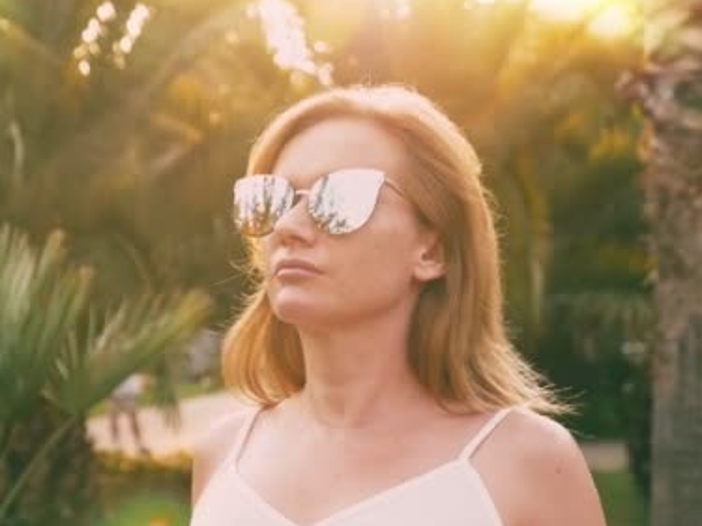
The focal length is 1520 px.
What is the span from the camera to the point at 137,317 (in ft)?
22.1

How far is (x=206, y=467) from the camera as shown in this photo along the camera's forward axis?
229cm

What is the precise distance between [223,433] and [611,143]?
11.6 metres

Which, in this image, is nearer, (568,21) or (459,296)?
(459,296)

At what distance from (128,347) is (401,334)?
4.32 meters

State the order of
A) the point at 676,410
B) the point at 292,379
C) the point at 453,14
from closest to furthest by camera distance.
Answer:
the point at 292,379 → the point at 676,410 → the point at 453,14

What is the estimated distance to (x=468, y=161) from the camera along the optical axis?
211 cm

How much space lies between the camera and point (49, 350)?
599 cm

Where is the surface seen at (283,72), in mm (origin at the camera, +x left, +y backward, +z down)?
(545, -12293, -1544)

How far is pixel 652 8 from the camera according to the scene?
570 cm

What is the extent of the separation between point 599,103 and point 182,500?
4998mm

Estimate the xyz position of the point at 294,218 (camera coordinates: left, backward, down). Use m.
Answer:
(0.07, -2.02, -0.06)

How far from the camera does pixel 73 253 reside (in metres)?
10.2

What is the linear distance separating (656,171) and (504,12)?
17.4 feet

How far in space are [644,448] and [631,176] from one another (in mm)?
2402

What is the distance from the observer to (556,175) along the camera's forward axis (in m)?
13.5

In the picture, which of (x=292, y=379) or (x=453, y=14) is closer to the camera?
(x=292, y=379)

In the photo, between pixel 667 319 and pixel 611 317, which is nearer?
pixel 667 319

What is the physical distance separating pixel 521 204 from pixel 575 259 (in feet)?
8.95

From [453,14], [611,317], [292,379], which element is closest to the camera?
[292,379]

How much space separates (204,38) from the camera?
9.78 m

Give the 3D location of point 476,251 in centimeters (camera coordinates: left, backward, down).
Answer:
(-17, -213, -2)

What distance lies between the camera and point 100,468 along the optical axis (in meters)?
12.5
